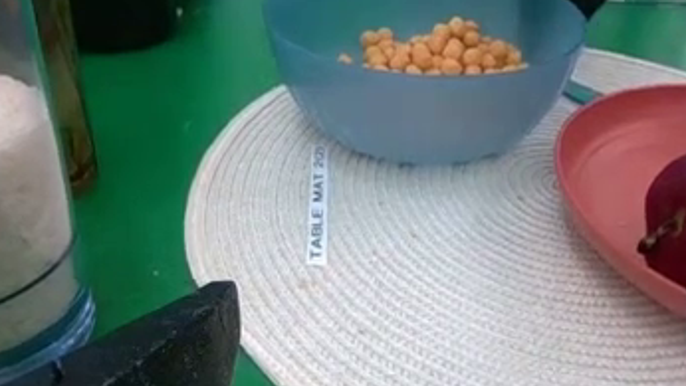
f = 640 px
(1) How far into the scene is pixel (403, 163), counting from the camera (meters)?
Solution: Along the camera's viewing axis, pixel (403, 163) is 0.333 m out.
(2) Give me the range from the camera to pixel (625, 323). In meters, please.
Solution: The picture puts pixel (625, 323) at a depth of 0.251 m.
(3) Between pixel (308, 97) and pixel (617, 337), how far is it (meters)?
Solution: The distance of pixel (617, 337) from pixel (308, 97) is about 0.188 m.
